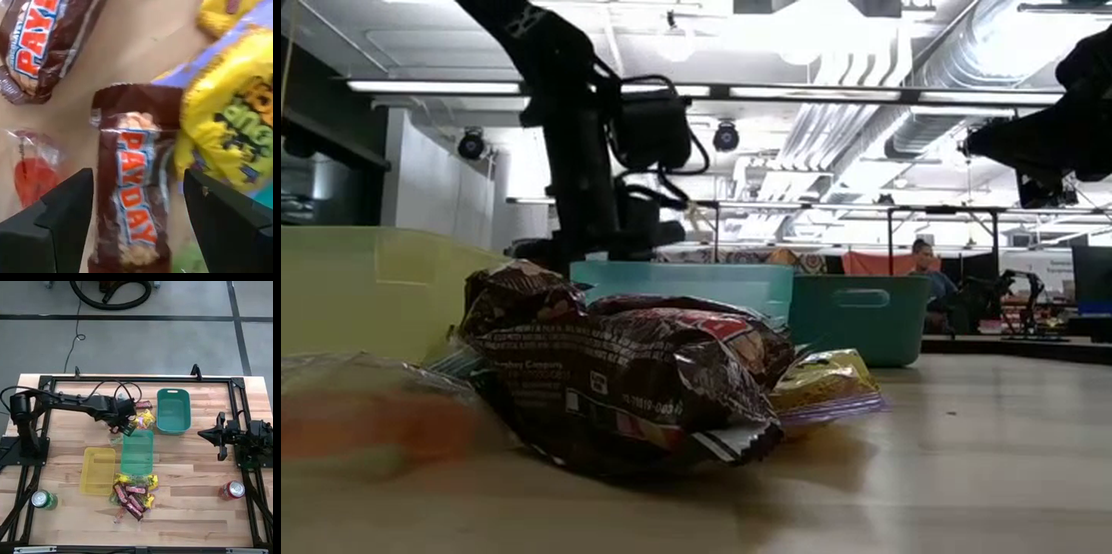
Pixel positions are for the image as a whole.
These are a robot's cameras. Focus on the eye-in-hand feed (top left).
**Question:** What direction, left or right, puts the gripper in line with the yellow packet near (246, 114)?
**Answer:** Right.

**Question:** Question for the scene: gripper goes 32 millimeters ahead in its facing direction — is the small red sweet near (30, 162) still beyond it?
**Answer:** No.

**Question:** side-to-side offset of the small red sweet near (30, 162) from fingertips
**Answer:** Left 2 inches.

